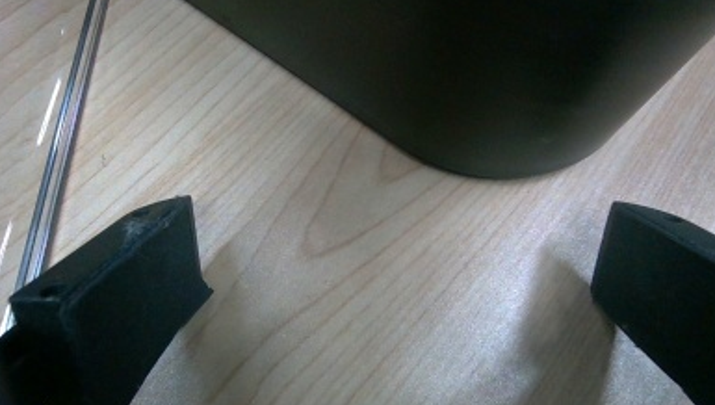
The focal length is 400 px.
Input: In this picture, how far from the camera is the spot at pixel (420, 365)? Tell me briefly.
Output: In camera coordinates, the spot at pixel (420, 365) has a depth of 8.8 centimetres.
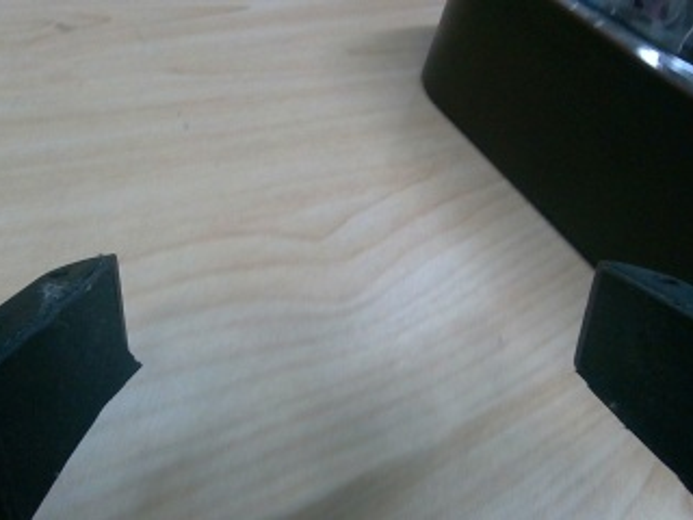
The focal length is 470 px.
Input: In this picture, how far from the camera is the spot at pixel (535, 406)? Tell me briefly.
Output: In camera coordinates, the spot at pixel (535, 406) has a depth of 14.1 centimetres.
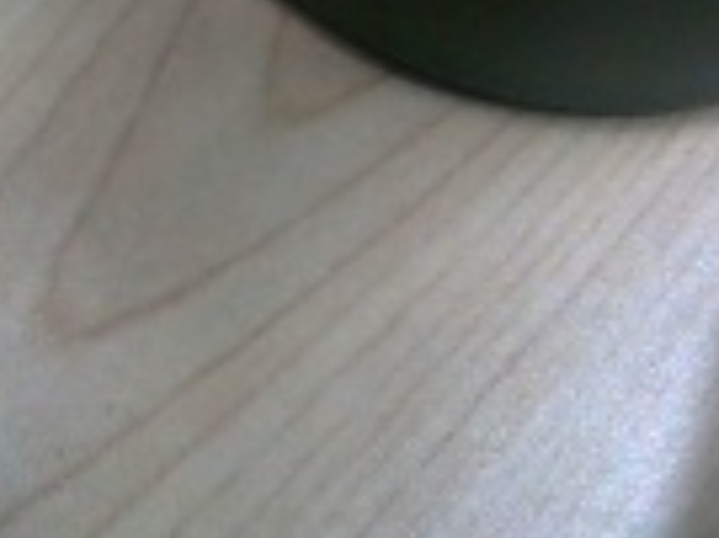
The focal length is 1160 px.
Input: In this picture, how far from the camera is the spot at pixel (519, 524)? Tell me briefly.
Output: In camera coordinates, the spot at pixel (519, 524) has a depth of 9.7 centimetres.
